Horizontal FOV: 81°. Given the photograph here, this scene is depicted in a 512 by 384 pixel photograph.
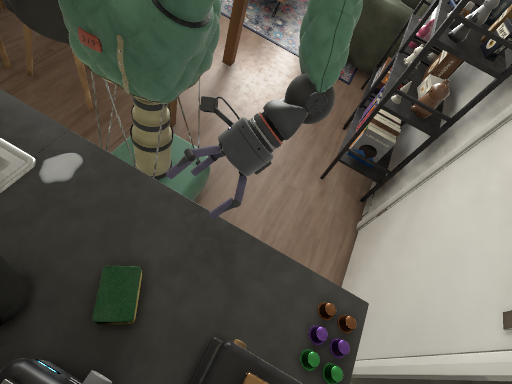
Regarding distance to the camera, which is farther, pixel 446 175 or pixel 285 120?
pixel 446 175

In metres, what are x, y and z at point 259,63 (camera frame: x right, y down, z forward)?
(0.028, -1.039, 2.426)

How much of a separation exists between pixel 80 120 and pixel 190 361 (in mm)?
1660

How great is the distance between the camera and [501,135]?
3.366ft

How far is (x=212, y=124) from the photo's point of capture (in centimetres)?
197.1

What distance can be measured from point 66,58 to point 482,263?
239.5cm

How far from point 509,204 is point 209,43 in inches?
38.31

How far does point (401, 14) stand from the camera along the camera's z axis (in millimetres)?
2235

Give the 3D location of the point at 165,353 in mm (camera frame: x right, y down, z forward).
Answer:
(-157, 281, 522)

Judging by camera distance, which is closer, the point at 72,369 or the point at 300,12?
the point at 72,369

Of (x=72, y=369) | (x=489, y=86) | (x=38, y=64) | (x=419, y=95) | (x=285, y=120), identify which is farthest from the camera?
(x=38, y=64)

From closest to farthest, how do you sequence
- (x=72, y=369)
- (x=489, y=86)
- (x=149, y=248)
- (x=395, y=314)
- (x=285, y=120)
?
(x=285, y=120) → (x=72, y=369) → (x=149, y=248) → (x=395, y=314) → (x=489, y=86)

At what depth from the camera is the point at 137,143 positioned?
1233 mm

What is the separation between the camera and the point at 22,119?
0.677m

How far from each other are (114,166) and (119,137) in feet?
3.906

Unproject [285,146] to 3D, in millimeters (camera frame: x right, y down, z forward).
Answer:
(200, -309, 2038)

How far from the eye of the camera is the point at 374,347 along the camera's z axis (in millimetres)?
1053

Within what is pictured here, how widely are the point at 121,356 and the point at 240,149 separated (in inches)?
15.72

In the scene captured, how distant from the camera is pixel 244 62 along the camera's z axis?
7.819 feet

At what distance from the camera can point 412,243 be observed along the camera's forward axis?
3.887 ft

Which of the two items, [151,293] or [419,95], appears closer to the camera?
[151,293]

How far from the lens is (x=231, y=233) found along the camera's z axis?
0.667 m

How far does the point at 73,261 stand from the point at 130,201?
0.156 m
